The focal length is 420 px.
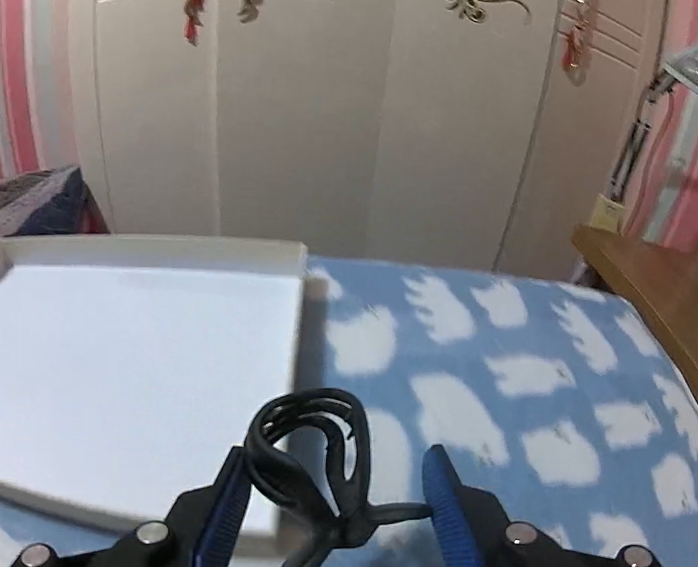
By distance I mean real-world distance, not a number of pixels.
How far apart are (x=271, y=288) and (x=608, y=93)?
1.115 m

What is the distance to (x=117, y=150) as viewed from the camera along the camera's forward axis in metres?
0.921

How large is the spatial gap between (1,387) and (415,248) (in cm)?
105.8

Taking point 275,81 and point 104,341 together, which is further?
point 275,81

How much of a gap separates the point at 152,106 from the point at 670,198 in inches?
54.98

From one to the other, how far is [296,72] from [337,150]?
22.3 cm

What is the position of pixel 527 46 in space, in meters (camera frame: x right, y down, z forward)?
(0.438, -0.604, 0.843)

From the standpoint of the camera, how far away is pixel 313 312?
32.2 cm

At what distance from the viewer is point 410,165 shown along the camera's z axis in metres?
1.028

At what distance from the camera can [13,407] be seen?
0.677 feet

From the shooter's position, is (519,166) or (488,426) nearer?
(488,426)

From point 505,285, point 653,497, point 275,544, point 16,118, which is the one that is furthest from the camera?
point 16,118

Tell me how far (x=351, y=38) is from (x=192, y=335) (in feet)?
2.725

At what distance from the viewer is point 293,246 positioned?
33.6cm

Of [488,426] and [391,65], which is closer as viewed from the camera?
[488,426]

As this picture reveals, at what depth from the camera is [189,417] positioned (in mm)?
228

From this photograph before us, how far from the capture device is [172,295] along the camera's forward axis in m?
0.319

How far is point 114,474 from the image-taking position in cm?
18.8

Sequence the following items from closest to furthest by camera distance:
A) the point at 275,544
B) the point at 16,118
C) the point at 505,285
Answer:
the point at 275,544, the point at 505,285, the point at 16,118

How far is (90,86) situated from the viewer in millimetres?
811

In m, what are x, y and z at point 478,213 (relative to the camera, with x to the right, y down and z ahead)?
(0.356, -0.200, 1.105)

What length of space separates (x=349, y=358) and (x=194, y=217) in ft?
2.981

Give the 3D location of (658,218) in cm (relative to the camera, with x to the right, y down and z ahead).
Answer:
(90.7, -23.0, 96.9)
